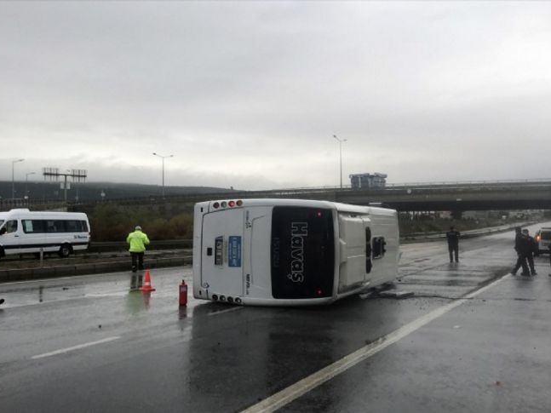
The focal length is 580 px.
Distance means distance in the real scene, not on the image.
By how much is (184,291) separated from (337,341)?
4.41 m

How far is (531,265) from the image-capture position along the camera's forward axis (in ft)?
65.7

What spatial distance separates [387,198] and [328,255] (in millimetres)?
54998

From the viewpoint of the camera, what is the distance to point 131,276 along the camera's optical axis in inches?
755

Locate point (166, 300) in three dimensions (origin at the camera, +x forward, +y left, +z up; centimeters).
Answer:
(1325, 251, -216)

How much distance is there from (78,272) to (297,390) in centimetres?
1538

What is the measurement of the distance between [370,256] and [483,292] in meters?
3.72

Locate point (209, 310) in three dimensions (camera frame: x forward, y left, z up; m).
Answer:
(11.58, 1.32, -2.09)

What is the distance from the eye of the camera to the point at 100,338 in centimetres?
878

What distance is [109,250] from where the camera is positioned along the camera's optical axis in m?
39.6

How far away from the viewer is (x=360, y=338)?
884 cm

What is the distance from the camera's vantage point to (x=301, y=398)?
229 inches

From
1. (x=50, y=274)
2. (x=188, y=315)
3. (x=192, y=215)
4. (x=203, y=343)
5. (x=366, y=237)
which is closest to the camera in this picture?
(x=203, y=343)

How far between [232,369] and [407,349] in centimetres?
263

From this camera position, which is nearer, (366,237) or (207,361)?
(207,361)

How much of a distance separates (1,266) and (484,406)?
1910 centimetres

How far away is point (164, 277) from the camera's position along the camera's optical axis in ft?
62.8

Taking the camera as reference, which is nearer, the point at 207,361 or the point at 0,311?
the point at 207,361

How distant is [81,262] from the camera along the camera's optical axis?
78.7 ft

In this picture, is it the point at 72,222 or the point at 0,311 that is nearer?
the point at 0,311

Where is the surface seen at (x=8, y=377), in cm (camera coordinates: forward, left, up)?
(654, 303, -195)

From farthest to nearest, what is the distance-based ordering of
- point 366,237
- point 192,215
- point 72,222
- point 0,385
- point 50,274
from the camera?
1. point 192,215
2. point 72,222
3. point 50,274
4. point 366,237
5. point 0,385

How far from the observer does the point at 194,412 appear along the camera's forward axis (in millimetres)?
5324
